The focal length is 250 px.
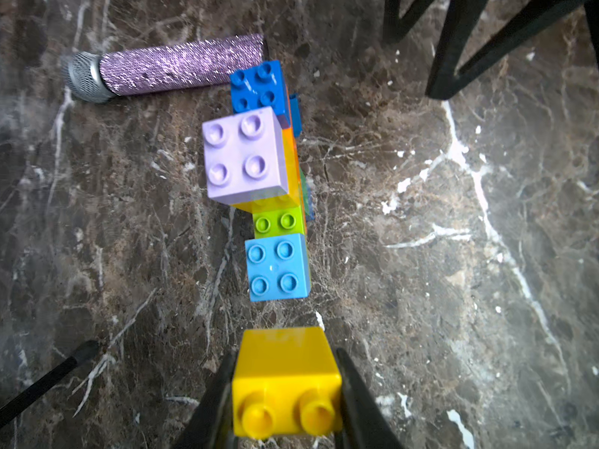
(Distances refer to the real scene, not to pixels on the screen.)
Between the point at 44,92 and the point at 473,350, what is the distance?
577 mm

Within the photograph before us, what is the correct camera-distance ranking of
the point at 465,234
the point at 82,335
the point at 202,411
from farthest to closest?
the point at 82,335, the point at 465,234, the point at 202,411

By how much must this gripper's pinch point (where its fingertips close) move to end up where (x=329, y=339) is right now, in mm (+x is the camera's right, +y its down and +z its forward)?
(34, 53, 144)

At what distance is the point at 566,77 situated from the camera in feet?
0.749

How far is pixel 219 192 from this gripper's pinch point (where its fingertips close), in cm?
6.6

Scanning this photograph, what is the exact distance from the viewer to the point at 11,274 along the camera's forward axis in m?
0.304

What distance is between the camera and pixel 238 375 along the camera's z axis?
7.2cm

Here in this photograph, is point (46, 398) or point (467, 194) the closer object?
point (467, 194)

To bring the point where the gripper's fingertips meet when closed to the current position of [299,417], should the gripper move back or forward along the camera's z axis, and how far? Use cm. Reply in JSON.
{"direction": "back", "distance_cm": 2.4}

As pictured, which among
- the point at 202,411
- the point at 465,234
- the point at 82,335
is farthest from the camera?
the point at 82,335

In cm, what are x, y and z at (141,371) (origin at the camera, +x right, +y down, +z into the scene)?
(-17.4, 15.1, 26.6)

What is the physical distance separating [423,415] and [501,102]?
0.263m

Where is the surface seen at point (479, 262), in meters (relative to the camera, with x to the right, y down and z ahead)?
(0.152, 0.030, 0.228)

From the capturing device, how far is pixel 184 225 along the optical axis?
0.272 m

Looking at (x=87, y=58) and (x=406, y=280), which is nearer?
(x=406, y=280)

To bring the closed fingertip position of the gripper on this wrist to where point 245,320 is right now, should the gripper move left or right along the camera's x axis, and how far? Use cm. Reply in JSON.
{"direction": "left", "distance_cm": 4.8}

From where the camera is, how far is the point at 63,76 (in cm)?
31.6

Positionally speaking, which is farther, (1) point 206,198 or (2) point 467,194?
(1) point 206,198

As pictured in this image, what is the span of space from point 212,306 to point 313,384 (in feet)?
0.702

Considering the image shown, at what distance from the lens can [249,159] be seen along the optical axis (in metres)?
0.097

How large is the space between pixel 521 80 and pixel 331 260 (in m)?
0.223

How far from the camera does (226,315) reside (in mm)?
257

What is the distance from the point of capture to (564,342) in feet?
0.706

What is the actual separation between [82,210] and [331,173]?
30.6 centimetres

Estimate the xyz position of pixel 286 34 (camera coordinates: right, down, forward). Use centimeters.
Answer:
(-1.6, -19.6, 27.1)

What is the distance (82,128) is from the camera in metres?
0.304

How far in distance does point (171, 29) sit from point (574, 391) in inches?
20.17
